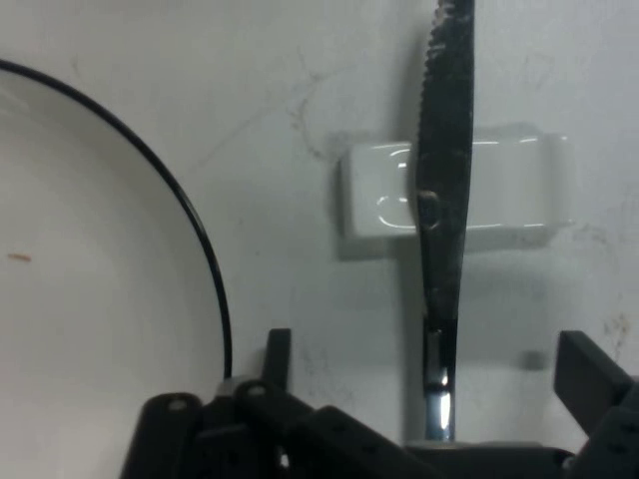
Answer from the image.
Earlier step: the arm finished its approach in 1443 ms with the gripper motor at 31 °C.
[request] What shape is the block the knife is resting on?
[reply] Rectangular
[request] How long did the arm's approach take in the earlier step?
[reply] The arm's approach took 1443 ms.
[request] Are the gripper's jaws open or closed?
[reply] The gripper's jaws are open.
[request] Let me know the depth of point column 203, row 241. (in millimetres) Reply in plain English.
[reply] 195 millimeters, roughly.
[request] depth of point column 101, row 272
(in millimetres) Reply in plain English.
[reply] About 197 millimeters.
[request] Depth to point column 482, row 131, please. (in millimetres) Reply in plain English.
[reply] Its depth is about 206 millimeters.
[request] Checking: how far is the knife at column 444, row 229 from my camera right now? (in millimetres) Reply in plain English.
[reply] Close to 188 millimeters.
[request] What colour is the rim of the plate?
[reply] Black
